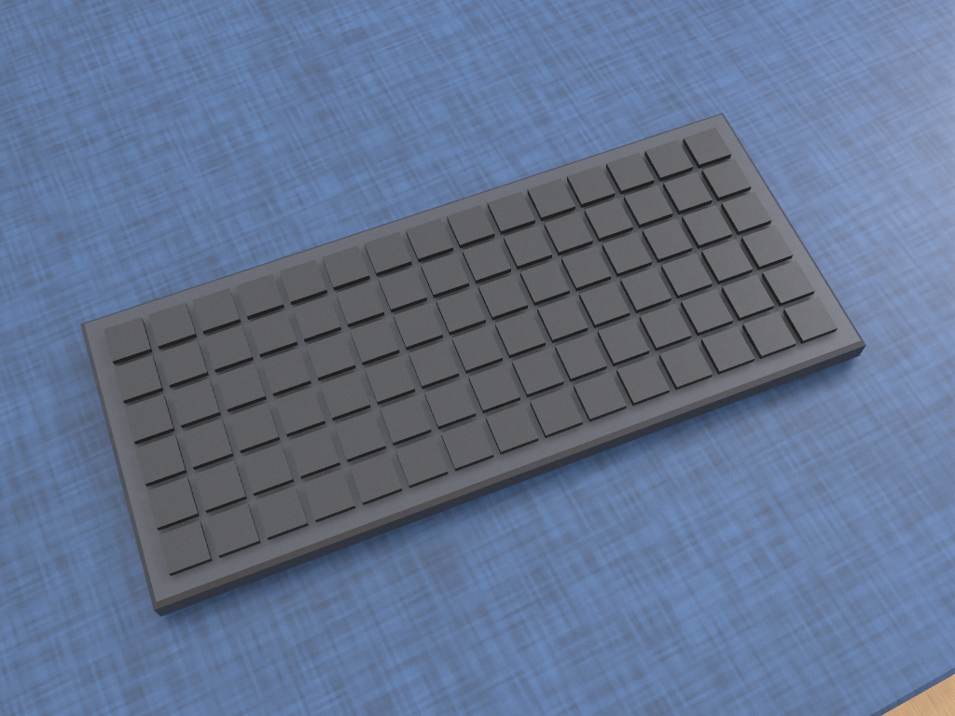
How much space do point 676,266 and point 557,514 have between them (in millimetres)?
118

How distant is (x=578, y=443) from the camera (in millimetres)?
437

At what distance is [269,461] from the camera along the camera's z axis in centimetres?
43.2

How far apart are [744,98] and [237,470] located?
0.295 meters

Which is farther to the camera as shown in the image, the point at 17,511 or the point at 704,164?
the point at 704,164

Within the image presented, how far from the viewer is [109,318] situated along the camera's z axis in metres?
0.465

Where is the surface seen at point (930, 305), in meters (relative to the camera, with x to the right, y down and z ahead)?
(0.196, -0.023, 0.478)

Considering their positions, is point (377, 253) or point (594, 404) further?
point (377, 253)

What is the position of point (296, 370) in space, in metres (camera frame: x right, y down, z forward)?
(-0.074, 0.005, 0.449)

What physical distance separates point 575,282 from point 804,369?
0.329ft

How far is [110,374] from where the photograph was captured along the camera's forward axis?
453 millimetres

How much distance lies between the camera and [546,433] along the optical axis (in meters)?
0.435

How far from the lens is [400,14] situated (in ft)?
1.827

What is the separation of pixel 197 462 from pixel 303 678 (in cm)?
9.2

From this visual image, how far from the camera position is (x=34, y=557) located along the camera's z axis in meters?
0.433

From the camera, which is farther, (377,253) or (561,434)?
(377,253)

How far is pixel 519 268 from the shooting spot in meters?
0.472
